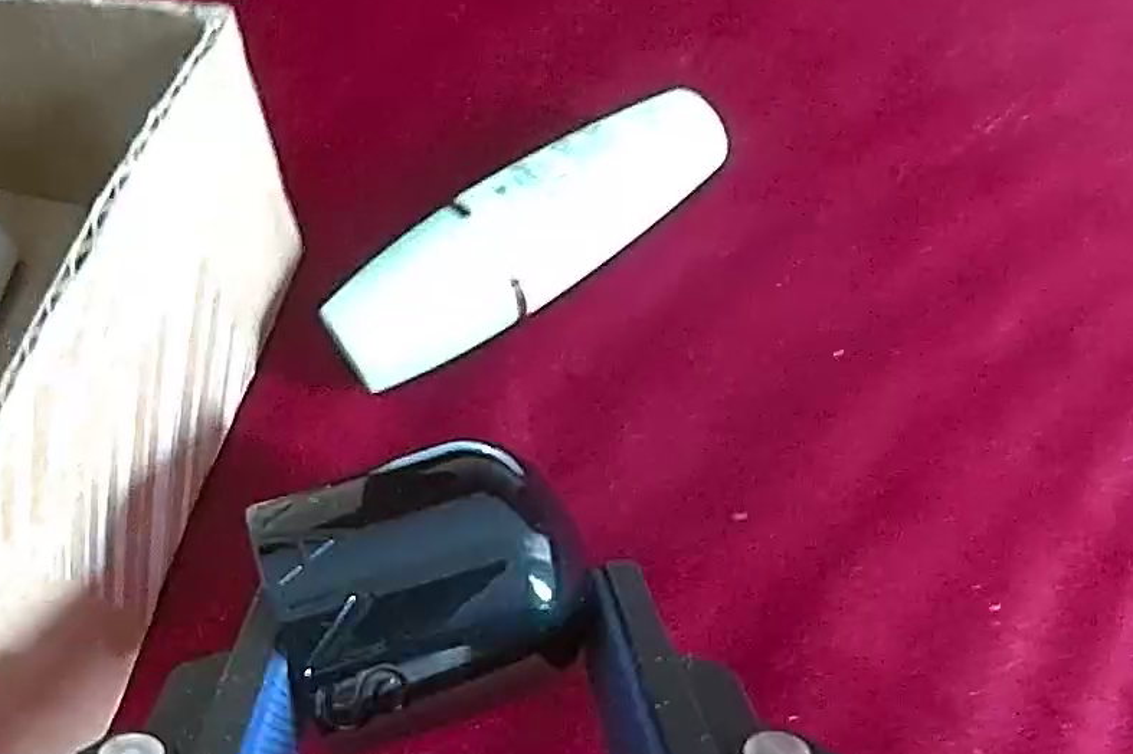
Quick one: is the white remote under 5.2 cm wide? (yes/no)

Yes

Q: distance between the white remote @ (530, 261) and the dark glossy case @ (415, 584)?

Approx. 7.8 cm

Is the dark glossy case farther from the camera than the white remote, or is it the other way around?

The white remote

